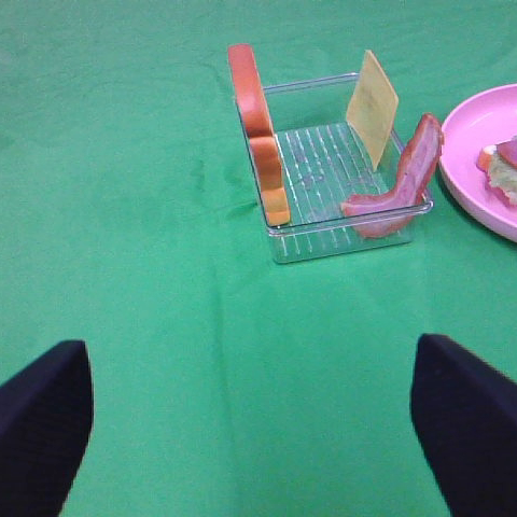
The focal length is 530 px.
If we cropped this photo down to only its right half, would the part of the green cloth at (85, 209) still be in it?
No.
If the gripper pushed the bacon strip at (420, 155) sideways away from itself, which way would the bacon strip at (420, 155) slide, right or left, from the camera's view?
Right.
To put the bacon strip at (420, 155) dead centre, is aiming the camera a bit more to the right the correct fix?
Yes.
